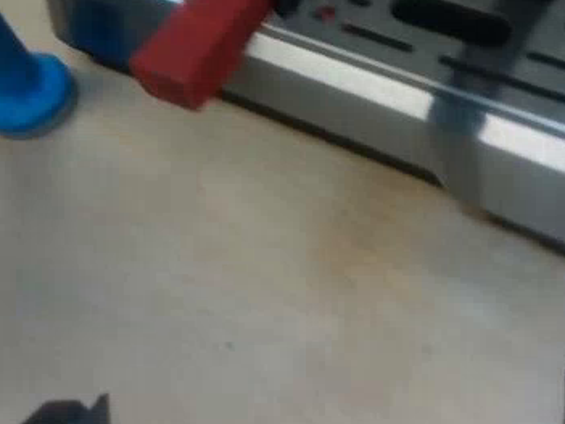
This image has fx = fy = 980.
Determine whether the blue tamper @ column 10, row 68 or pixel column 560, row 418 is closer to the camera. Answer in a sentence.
Checking the blue tamper @ column 10, row 68 against pixel column 560, row 418, the one with less depth is pixel column 560, row 418.
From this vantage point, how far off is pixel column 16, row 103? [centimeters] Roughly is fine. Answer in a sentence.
The z-distance from the camera to pixel column 16, row 103 is 51cm.
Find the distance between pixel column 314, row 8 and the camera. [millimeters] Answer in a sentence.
Relative to the camera, pixel column 314, row 8 sits at a depth of 447mm.
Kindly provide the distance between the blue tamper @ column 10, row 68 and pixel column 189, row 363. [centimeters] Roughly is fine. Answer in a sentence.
The blue tamper @ column 10, row 68 and pixel column 189, row 363 are 18cm apart.
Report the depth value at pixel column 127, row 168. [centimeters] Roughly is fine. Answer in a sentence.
Pixel column 127, row 168 lies at roughly 49cm from the camera.
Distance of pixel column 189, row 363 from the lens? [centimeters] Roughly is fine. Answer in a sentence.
In camera coordinates, pixel column 189, row 363 has a depth of 42cm.
